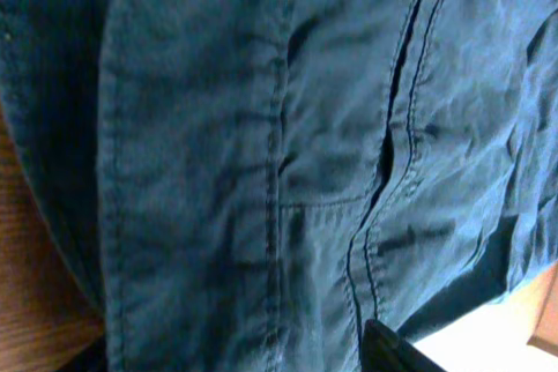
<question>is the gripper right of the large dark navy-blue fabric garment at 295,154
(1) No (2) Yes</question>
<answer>1</answer>
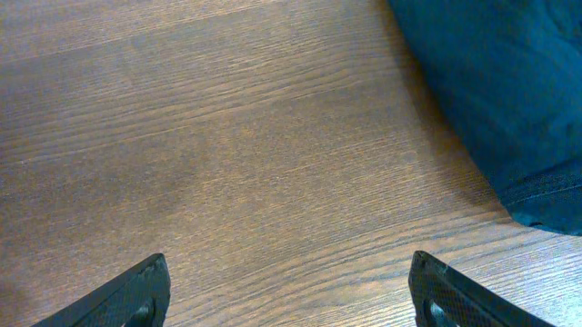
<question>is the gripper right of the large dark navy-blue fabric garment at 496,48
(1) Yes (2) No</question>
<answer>2</answer>
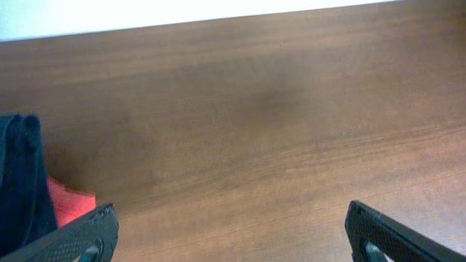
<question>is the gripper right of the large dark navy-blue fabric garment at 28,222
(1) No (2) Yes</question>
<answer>2</answer>
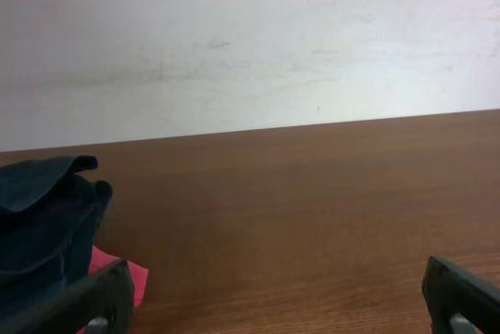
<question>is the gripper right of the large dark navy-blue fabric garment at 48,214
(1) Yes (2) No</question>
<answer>1</answer>
